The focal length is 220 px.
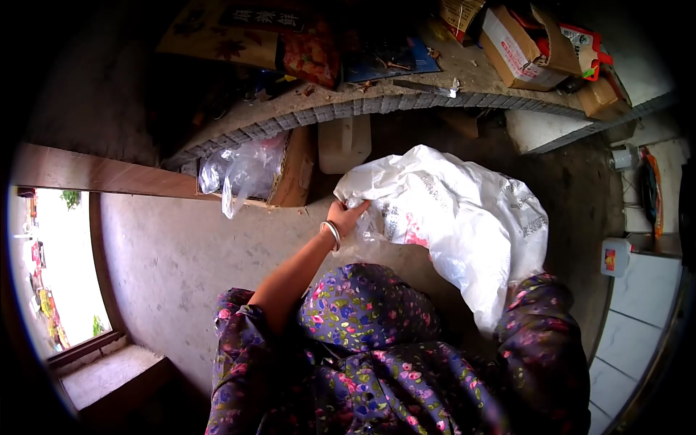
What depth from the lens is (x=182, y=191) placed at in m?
0.34

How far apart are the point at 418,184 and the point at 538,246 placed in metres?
0.25

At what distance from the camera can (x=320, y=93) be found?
0.23m

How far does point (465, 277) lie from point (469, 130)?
1.635 ft

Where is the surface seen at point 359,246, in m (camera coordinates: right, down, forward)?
(0.006, 0.065, 0.477)

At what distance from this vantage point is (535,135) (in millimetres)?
550

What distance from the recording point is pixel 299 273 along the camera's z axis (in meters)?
0.37

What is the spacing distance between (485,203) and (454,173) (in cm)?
7.4

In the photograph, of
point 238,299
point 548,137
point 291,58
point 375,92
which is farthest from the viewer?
point 548,137

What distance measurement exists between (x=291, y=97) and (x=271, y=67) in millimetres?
64

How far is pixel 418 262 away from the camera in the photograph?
678 millimetres

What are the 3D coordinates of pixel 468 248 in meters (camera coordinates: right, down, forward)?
(0.190, 0.056, 0.342)

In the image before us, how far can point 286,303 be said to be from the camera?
345 millimetres

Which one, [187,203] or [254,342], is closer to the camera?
[254,342]

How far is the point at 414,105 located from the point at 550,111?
29.5 centimetres

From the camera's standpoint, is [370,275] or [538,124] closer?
[370,275]

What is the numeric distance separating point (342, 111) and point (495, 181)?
28.5 centimetres

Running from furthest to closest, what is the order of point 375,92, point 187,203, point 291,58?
point 187,203 → point 375,92 → point 291,58

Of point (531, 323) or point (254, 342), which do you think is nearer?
point (531, 323)

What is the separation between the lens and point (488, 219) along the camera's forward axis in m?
0.31

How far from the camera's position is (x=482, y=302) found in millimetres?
281

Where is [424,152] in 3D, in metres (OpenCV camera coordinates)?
(0.131, -0.121, 0.404)

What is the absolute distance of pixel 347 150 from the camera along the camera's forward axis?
1.507 ft
